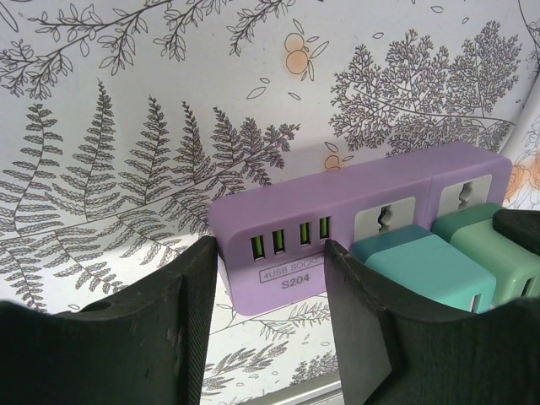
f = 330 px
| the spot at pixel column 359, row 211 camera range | 0.15 metres |
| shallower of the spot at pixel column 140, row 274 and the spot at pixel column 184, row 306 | The spot at pixel column 184, row 306 |
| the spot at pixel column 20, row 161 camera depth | 0.12 metres |
